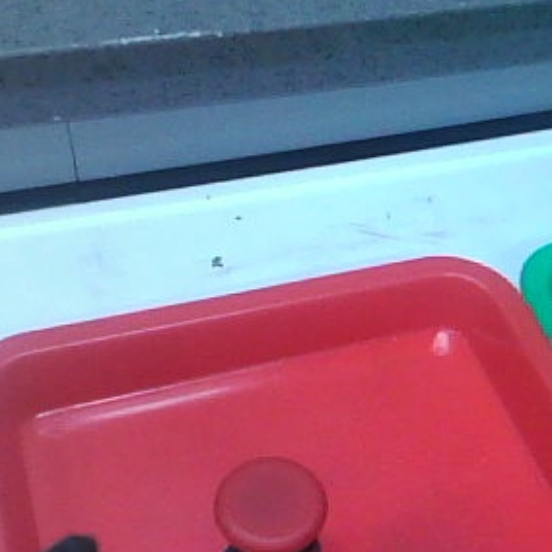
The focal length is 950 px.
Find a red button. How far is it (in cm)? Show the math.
Pixel: (269, 502)
Edge pixels: (223, 484), (318, 532)
Size in the image = √((318 - 223)² + (532 - 484)²) = 106 px
Real size ≈ 3.7 cm
Distance = focal length · real size / size in the image = 950 · 3.7 / 106 = 33.2 cm
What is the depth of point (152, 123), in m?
0.495
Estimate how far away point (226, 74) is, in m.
0.479
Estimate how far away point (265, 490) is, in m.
0.326
